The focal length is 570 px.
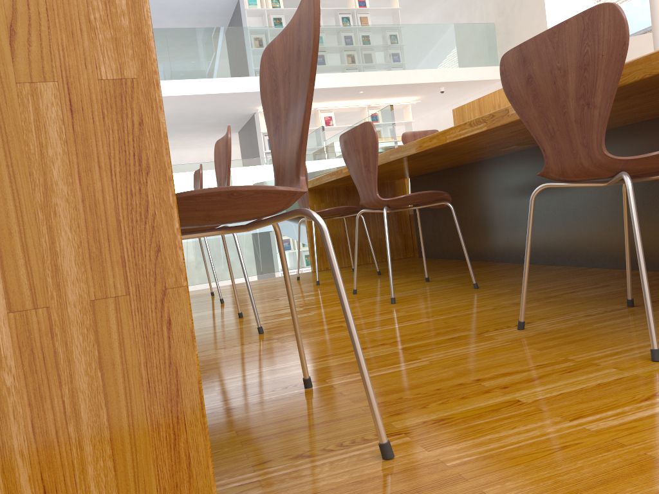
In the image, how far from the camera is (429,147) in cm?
213

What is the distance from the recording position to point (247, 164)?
147 inches

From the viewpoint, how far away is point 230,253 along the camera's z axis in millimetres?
3692

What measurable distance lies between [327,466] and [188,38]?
8350mm

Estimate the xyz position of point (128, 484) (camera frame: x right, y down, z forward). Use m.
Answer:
(-0.13, 0.16, 0.38)

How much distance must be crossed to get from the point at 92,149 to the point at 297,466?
1.94 feet

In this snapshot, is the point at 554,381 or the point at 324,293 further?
the point at 324,293

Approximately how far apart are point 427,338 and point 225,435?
0.69m

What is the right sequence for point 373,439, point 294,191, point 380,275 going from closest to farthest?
point 294,191
point 373,439
point 380,275

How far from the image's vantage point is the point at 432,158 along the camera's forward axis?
258cm

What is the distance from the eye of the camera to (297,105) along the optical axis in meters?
0.91

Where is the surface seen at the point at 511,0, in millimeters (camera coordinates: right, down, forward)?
(2965, -4011, 9275)

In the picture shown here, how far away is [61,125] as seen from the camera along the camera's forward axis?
0.37 m

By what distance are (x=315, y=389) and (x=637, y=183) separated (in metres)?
1.62

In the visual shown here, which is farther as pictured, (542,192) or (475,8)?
(475,8)

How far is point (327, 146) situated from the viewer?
18.3 ft

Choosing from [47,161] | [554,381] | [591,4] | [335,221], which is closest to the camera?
[47,161]

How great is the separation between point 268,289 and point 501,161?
1.41 metres

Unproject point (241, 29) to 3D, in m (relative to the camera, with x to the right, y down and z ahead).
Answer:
(-1.30, -3.22, 8.43)

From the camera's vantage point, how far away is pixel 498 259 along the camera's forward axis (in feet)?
10.0

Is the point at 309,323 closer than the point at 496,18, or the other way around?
the point at 309,323

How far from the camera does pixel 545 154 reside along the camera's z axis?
4.41ft

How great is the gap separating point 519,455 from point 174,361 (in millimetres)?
554
